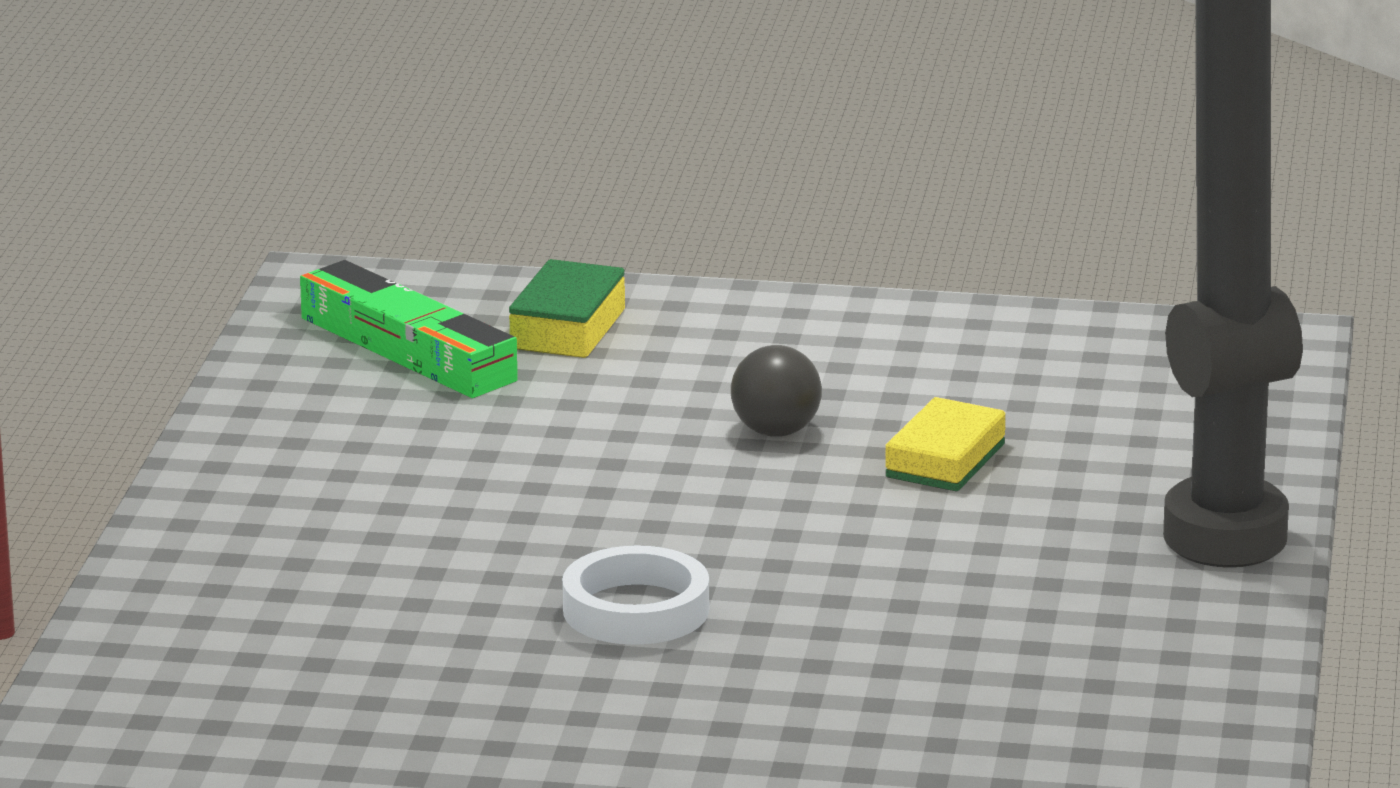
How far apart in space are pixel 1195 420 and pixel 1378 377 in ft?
6.66

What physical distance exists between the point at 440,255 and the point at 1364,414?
3.622 feet

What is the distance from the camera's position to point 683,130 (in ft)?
19.88

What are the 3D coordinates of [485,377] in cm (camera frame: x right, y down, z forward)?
(-15.9, -1.2, 367.8)

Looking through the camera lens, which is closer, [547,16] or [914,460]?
[914,460]

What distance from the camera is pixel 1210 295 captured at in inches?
132.37

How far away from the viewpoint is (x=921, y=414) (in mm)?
3585

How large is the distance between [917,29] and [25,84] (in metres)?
1.14

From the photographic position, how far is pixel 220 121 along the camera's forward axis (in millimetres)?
6094

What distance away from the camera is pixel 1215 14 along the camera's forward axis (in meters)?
3.29

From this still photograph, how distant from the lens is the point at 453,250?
5731mm

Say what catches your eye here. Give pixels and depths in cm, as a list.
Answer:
- ball (776, 390): 357.5 cm
- sponge (945, 444): 353.9 cm

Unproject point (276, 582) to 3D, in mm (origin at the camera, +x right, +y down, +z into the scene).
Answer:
(-292, 130, 3410)

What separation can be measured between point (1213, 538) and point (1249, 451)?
6.5 centimetres

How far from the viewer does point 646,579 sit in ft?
11.16

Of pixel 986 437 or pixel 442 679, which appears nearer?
pixel 442 679

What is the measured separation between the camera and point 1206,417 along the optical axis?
339.9 cm

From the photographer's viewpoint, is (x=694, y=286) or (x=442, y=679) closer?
(x=442, y=679)
